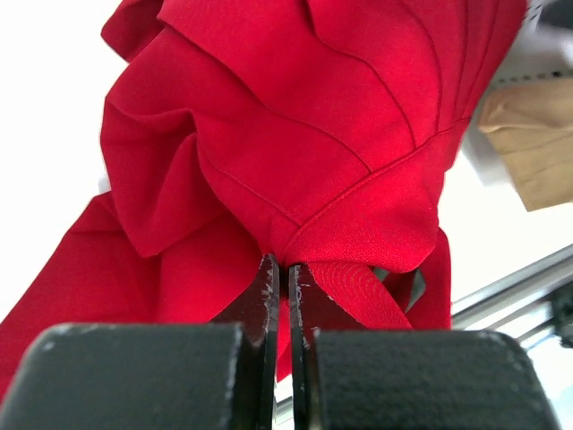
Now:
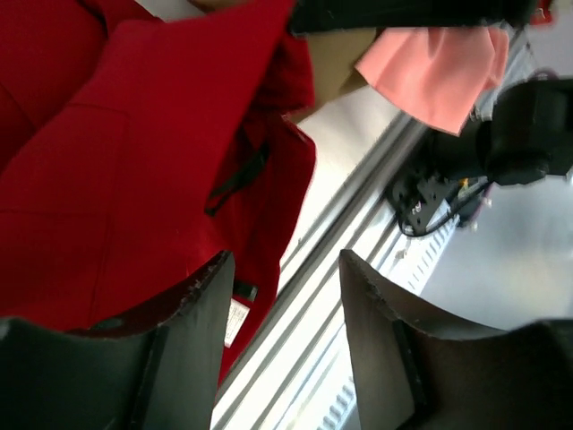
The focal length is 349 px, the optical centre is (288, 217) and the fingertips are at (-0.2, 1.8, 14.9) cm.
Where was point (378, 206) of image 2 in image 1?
[540, 302]
